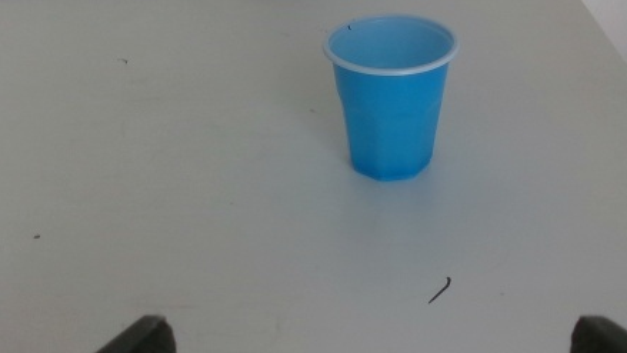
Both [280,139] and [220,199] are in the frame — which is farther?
[280,139]

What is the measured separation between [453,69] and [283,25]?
6.27 inches

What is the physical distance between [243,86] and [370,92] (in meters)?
0.165

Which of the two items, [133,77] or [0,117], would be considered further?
[133,77]

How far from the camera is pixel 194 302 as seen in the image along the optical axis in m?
0.310

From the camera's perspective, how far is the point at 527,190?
36.4 centimetres

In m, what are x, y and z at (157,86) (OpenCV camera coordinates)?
(-0.114, -0.066, 0.479)

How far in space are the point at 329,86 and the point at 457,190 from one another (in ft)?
0.484

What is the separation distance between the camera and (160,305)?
310mm

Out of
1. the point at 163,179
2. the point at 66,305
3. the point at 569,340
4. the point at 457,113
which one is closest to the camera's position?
the point at 569,340

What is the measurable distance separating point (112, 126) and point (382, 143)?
0.190 meters

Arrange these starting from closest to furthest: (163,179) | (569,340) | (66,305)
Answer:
1. (569,340)
2. (66,305)
3. (163,179)

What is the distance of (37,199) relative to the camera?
14.93 inches

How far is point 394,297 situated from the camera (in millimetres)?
305

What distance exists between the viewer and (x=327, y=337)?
288 mm

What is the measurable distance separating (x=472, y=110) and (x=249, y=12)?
0.802 feet

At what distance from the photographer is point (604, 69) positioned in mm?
478

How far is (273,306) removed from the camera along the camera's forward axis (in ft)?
1.000

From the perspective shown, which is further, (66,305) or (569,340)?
(66,305)

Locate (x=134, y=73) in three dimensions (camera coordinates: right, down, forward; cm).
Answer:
(-13.5, -7.8, 49.7)

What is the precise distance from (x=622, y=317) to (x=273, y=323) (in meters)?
0.158

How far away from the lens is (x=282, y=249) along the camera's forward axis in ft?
1.101

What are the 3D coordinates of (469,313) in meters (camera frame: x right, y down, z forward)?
(0.072, 0.063, 0.294)
